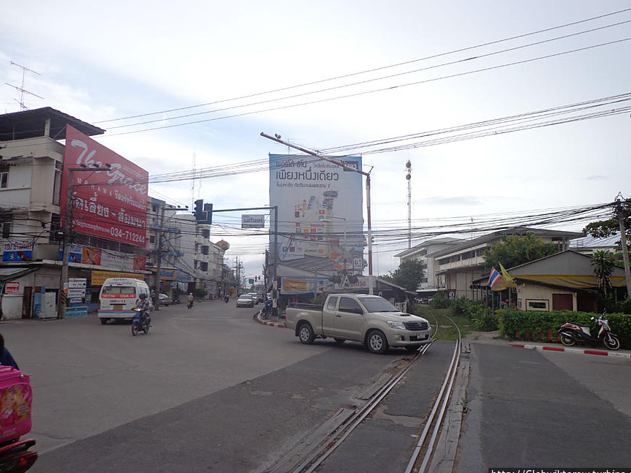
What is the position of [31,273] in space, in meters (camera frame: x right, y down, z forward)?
(-18.03, 2.32, 28.48)

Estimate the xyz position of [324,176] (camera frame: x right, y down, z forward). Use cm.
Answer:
(103, -700, 5228)

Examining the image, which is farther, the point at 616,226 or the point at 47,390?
the point at 616,226

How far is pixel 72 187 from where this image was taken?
27156 millimetres

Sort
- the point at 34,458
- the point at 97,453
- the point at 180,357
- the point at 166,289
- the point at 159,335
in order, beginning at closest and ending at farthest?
the point at 34,458, the point at 97,453, the point at 180,357, the point at 159,335, the point at 166,289

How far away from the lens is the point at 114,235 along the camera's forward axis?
36.3m

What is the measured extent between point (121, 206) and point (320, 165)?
77.3ft

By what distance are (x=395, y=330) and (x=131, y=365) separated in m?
6.95

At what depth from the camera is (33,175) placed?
3101 cm

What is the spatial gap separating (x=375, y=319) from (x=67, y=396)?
8.34 m

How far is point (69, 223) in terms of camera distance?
26822 mm

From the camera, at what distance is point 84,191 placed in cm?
3250

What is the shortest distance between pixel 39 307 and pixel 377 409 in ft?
88.8

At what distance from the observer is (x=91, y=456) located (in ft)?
15.3

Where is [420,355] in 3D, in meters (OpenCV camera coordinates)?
(3.02, 3.42, 12.84)

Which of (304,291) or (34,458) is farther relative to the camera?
(304,291)

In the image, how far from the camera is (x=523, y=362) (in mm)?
12246

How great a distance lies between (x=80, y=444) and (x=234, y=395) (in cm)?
282

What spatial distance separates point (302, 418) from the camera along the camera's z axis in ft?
20.5

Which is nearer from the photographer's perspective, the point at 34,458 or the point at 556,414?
the point at 34,458

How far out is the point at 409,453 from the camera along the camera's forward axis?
4952 mm

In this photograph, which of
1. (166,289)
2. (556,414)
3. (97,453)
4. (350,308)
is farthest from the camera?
(166,289)

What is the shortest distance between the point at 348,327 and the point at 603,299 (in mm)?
16021
